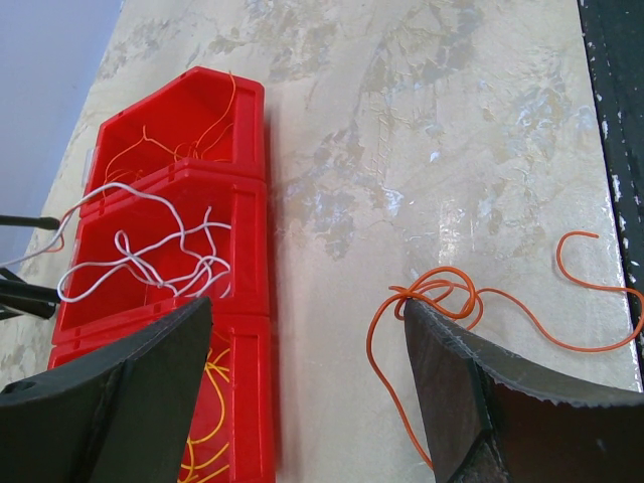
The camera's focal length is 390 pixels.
**Looking at the image, is the two-compartment red bin at (186,146) situated on the gripper's left or right?**
It's left for the two-compartment red bin at (186,146).

**By how much should the gripper move forward to bring its tips level with the two-compartment red bin at (186,146)? A rough figure will do.**
Close to 299 millimeters.

